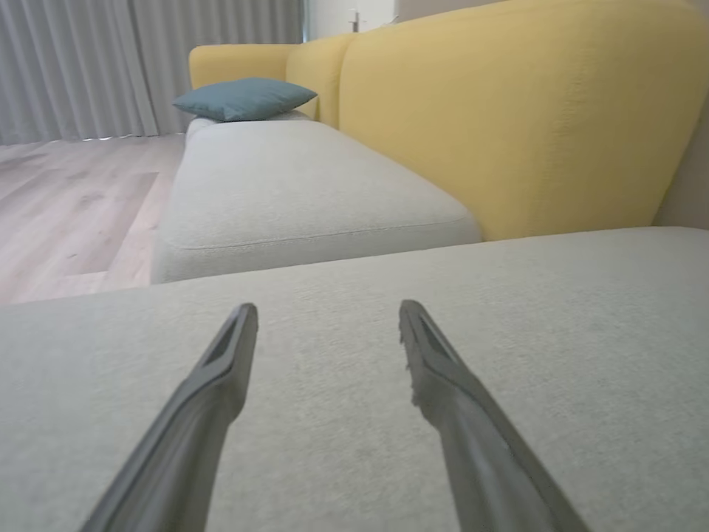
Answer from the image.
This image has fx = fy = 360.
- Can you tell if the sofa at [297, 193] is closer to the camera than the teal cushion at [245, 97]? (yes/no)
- Yes.
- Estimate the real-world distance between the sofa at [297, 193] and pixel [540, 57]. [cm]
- 42.6 cm.
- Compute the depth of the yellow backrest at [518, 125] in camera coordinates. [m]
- 0.607 m.
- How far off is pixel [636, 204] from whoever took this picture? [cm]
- 65.4 cm.
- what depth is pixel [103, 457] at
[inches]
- 7.0 in.
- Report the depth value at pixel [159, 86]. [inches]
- 120.5 in.
